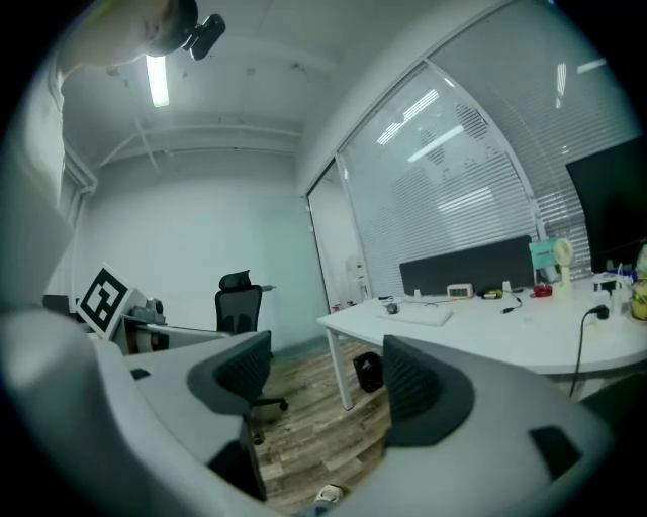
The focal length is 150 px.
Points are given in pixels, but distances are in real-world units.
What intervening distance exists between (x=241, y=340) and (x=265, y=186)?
8.304 ft

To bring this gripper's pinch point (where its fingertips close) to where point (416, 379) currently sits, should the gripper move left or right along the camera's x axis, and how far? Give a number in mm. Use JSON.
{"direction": "right", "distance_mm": 47}

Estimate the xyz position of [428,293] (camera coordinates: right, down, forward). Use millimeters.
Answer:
(670, 220, 857)

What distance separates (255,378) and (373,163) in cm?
152.8

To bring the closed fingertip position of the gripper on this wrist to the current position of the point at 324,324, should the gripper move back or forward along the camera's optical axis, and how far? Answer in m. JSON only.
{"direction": "forward", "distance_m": 0.787}

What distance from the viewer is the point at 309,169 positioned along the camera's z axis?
2.081m

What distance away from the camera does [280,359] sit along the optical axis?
5.649ft

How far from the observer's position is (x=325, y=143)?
5.662ft

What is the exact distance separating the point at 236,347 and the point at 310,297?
2032 mm

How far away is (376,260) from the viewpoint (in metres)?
1.287

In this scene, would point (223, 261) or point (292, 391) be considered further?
point (223, 261)

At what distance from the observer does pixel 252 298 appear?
1.173 metres

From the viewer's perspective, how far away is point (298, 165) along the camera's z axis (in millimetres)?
2419

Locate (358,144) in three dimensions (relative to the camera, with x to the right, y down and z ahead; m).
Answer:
(0.347, -1.155, 1.303)

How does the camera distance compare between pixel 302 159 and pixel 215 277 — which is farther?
pixel 302 159

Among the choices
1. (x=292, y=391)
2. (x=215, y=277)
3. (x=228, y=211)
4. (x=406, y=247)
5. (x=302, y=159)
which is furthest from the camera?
(x=302, y=159)

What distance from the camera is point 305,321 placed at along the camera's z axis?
194.0 cm

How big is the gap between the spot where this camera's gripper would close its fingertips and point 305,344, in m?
2.097

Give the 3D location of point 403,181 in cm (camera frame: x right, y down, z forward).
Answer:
(59.2, -57.9, 98.0)

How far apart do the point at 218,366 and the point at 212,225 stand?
225.2 cm

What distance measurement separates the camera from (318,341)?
1.950 meters

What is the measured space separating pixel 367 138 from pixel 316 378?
2.483 meters

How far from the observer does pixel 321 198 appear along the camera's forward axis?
278.2 cm

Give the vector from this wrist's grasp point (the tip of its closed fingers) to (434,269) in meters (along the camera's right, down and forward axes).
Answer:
(0.680, 0.007, 0.704)

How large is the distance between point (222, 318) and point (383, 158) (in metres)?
2.000

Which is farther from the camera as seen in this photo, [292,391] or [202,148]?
[202,148]

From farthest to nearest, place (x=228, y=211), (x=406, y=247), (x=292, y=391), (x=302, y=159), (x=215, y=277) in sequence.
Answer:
(x=302, y=159), (x=228, y=211), (x=215, y=277), (x=292, y=391), (x=406, y=247)
